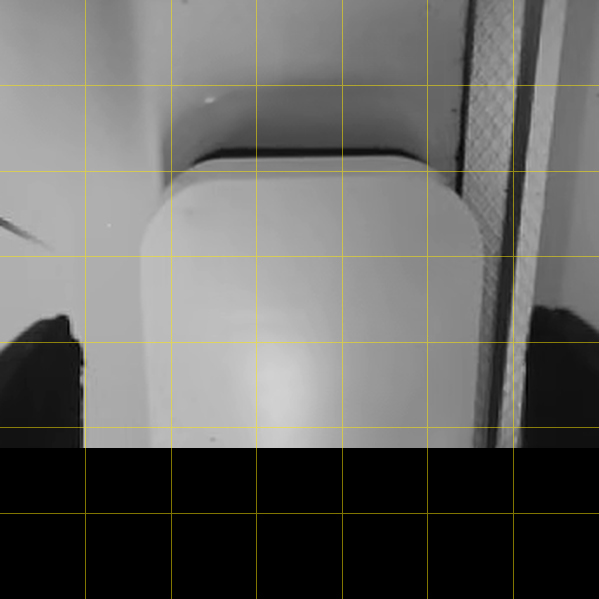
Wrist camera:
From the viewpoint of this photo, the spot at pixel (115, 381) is twenty-one centimetres away.
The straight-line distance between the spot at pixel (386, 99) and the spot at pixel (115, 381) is nine centimetres.
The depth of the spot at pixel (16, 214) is nineteen centimetres.
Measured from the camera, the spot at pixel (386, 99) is seventeen centimetres away.
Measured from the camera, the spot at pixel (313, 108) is eighteen centimetres away.
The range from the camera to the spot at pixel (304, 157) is eighteen centimetres.
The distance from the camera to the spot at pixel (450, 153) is eighteen centimetres.
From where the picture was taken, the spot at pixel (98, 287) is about nineteen centimetres away.
